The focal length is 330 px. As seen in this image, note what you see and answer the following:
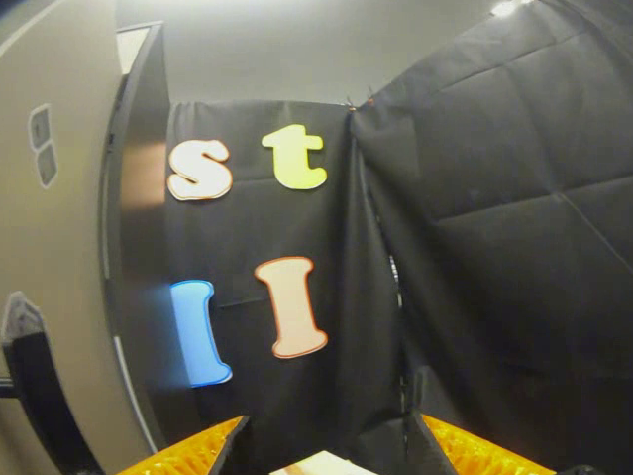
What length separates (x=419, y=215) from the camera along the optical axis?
77.0 cm

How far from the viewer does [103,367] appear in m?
0.223

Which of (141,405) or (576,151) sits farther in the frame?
(576,151)

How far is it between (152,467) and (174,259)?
2.390 feet

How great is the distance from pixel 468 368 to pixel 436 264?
29.8cm

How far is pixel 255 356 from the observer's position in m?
0.763

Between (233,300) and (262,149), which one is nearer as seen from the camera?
(233,300)

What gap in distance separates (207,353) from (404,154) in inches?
30.39

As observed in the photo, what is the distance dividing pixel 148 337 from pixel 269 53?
1362 millimetres

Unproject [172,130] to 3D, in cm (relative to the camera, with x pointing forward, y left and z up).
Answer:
(87.0, 44.4, 39.7)

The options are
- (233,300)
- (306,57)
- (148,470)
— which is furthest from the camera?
(306,57)

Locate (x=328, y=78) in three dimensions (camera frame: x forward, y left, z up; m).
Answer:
(1.202, -0.041, 0.780)

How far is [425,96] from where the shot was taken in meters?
0.738

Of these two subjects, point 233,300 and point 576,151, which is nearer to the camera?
point 576,151

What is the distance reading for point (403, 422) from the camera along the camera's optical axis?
30.49 inches

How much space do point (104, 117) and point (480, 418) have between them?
0.948 m

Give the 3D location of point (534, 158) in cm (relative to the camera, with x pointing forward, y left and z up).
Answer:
(45.9, -38.6, 18.3)

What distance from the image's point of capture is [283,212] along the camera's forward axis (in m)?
0.925

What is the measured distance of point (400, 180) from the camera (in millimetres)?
838

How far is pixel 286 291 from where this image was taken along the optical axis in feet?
2.808

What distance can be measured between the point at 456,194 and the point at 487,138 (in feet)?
0.539

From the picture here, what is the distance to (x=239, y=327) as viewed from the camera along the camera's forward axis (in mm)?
771

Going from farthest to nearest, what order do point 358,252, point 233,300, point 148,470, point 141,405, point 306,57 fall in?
point 306,57 > point 358,252 > point 233,300 > point 141,405 > point 148,470
